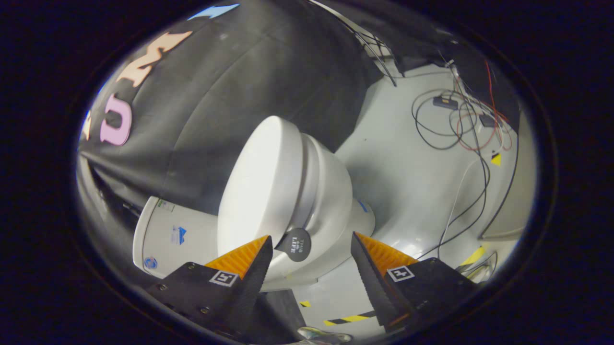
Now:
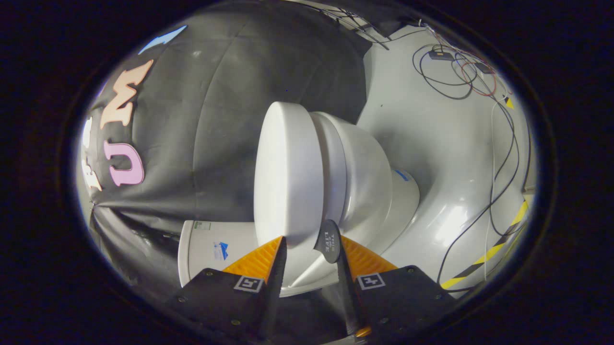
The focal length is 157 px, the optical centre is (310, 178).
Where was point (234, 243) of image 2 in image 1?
[192, 231]
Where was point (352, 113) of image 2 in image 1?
[335, 142]
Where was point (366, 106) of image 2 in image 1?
[350, 137]
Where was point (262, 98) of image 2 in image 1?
[262, 103]
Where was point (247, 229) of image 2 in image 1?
[209, 221]
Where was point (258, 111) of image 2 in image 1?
[254, 113]
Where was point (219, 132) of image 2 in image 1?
[211, 122]
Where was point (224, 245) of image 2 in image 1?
[183, 231]
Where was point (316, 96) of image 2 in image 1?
[309, 117]
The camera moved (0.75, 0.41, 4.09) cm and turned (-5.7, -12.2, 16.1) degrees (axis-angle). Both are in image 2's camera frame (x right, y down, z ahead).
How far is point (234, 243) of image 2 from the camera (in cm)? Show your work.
Match in image 1: (192, 231)
Lens distortion: too large to triangulate
Depth ≈ 45.0 cm
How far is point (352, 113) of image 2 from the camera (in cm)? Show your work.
Match in image 1: (335, 142)
Lens distortion: too large to triangulate
Depth ≈ 72.7 cm
